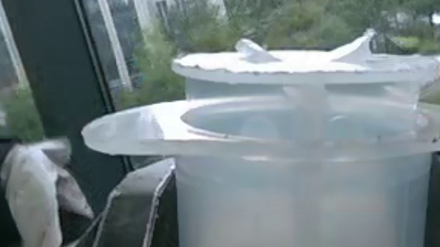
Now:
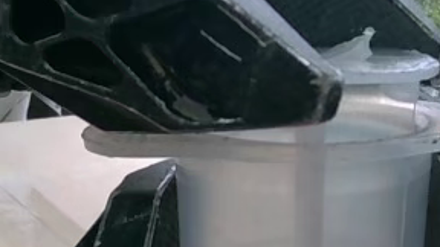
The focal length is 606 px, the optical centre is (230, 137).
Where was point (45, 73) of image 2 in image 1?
moved
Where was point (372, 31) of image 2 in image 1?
moved
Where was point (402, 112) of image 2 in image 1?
moved
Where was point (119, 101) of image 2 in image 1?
moved
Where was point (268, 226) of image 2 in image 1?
moved
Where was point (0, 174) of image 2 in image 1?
out of view
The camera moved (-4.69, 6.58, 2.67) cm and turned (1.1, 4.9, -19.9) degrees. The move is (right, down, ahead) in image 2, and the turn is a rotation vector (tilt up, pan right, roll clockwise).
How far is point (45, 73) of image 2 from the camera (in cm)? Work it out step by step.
Same point in image 1: it moved, so can't triangulate
Depth by eye ≈ 7.4 cm
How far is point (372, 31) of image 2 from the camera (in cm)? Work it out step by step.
Same point in image 1: it moved, so can't triangulate
Depth by eye ≈ 8.9 cm
